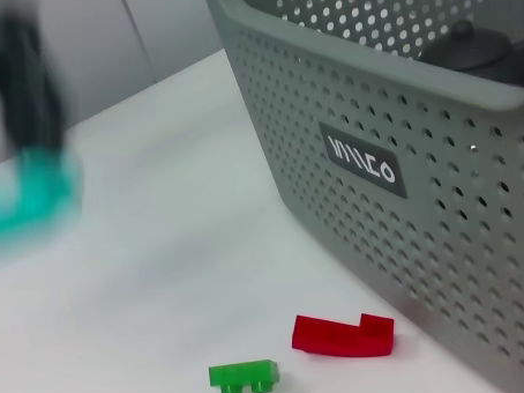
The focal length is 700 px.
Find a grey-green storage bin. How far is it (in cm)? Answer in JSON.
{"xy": [444, 220], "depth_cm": 25.8}
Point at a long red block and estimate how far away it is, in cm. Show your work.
Position in the image: (324, 338)
Opposite edges: (293, 335), (393, 335)
Size in the image = 393 − 293 = 100 px
Real size ≈ 4.7 cm
Distance = focal length × real size / size in the image = 700 × 4.7 / 100 = 32.9 cm
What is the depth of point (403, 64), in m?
0.227
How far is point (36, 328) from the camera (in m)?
0.449
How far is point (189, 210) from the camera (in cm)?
49.8
